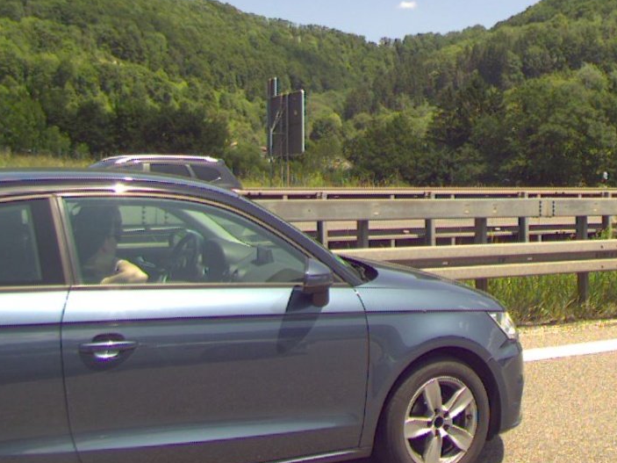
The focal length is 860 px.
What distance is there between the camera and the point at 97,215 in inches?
135

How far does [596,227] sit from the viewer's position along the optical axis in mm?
9793

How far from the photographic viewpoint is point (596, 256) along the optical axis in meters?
8.60

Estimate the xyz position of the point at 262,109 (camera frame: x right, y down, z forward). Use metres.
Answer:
(-1.57, -4.23, 30.73)

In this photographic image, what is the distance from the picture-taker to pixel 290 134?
2882 centimetres

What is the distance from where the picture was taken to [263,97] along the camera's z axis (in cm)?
3075

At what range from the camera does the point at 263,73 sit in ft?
101

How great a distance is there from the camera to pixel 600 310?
9.10 meters

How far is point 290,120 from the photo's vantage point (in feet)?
94.0

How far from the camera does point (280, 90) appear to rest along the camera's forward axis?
2926 centimetres
